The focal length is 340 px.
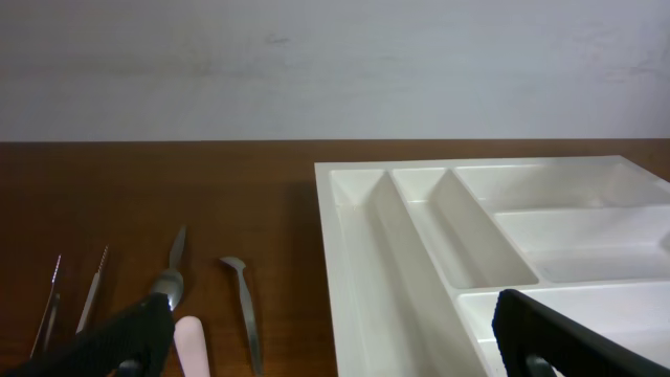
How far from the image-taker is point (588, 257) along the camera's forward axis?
36.5 centimetres

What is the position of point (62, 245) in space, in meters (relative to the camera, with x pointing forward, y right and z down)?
(0.363, -0.296, 0.061)

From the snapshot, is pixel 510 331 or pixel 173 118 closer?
pixel 510 331

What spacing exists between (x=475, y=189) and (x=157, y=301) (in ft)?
1.399

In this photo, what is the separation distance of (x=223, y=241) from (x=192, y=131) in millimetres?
299

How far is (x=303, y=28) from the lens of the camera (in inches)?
20.74

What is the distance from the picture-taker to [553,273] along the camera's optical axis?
34.3 cm

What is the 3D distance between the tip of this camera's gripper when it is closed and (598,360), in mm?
59

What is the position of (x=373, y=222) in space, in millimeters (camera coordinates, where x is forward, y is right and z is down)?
(417, 45, 41)

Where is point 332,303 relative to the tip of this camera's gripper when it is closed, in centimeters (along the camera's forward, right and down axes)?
(15.3, -0.2, 4.9)

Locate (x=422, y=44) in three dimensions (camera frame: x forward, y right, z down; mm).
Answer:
(553, 140, -236)

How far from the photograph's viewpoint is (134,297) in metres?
0.306

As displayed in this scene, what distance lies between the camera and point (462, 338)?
0.238 m

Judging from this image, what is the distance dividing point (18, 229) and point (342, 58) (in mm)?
485

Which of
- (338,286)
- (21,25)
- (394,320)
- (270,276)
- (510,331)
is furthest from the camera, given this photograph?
(21,25)

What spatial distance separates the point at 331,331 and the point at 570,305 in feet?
0.640

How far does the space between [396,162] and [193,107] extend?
363 mm

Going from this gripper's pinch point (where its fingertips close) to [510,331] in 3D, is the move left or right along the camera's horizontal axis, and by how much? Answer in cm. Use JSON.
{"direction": "right", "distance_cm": 4.6}

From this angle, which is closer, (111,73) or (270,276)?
(270,276)

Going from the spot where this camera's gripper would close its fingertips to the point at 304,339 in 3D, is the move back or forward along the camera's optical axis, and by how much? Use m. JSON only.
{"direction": "forward", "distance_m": 0.181}

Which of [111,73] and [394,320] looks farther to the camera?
[111,73]

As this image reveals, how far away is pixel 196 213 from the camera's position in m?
0.421

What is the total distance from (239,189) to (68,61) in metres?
0.347

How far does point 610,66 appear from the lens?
0.595 m

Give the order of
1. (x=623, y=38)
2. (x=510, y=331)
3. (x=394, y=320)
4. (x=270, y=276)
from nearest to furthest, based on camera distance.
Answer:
(x=510, y=331)
(x=394, y=320)
(x=270, y=276)
(x=623, y=38)

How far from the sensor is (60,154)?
1.785 ft

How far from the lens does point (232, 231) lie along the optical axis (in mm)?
391
